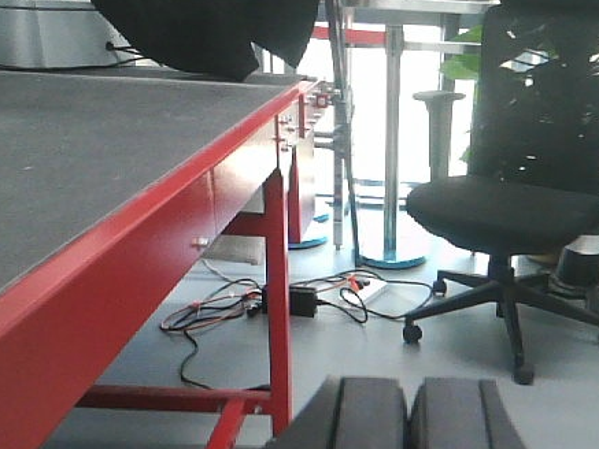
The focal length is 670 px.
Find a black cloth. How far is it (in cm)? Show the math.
Position in the image: (187, 25)
Edges: (118, 30), (310, 30)
Size in the image = 310 - 118 = 192 px
Physical size: about 42.5 cm
Depth = focal length * physical size / size in the image = 670 * 42.5 / 192 = 148.3 cm
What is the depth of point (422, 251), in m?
2.729
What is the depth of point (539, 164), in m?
2.114
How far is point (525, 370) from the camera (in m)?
1.830
